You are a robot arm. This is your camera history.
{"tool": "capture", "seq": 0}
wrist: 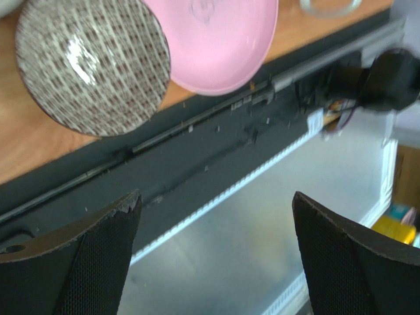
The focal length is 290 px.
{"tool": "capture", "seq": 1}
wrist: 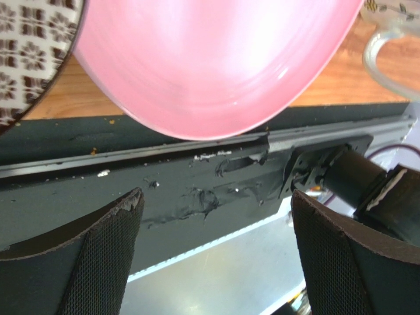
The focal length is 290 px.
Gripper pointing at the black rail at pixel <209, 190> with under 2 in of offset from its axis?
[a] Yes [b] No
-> [b]
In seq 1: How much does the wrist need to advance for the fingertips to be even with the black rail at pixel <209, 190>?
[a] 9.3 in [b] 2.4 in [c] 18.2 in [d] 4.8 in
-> [b]
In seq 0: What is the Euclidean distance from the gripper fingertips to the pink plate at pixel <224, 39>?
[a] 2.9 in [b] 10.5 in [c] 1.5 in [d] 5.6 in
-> [b]
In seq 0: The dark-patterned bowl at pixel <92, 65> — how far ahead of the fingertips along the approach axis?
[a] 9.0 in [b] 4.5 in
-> [b]
